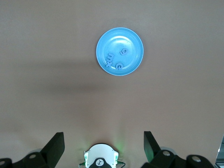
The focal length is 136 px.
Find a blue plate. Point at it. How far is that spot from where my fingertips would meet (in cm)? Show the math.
Where the fingertips would meet: pixel (103, 133), depth ≈ 16.4 cm
Blue plate: pixel (135, 43), depth ≈ 56.3 cm
Forward = object depth − fingertip depth = 56.3 − 16.4 = 39.9 cm
Right of the fingertips ≈ 10.3 cm
Down from the fingertips ≈ -22.9 cm
Total distance = √(forward² + right² + down²) = √(39.9² + 10.3² + (-22.9)²) = 47.1 cm
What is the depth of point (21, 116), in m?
0.674
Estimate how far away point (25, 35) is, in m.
0.555
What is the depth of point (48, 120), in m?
0.684
